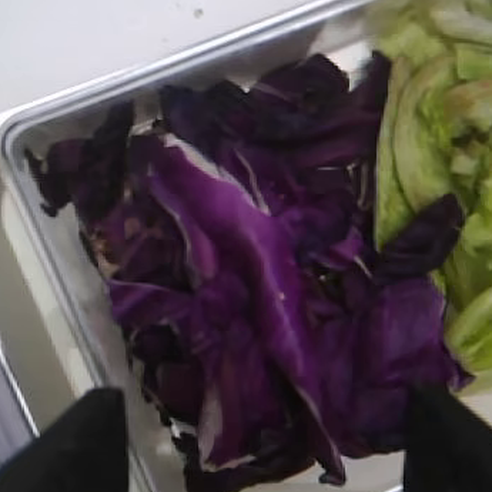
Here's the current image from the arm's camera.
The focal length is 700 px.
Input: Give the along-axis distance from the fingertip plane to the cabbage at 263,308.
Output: Around 3.0 inches.
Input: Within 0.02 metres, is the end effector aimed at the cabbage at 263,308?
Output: Yes.
